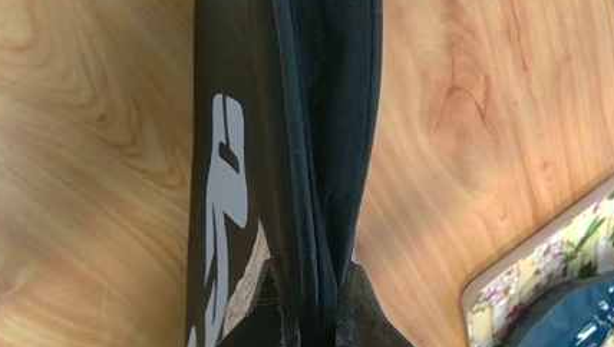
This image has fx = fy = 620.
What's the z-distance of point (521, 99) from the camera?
17.0 inches
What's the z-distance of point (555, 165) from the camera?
19.5 inches
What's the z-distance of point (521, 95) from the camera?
17.0 inches
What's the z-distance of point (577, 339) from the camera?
23.3 inches
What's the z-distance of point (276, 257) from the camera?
4.6 inches
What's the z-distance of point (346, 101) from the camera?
4.5 inches
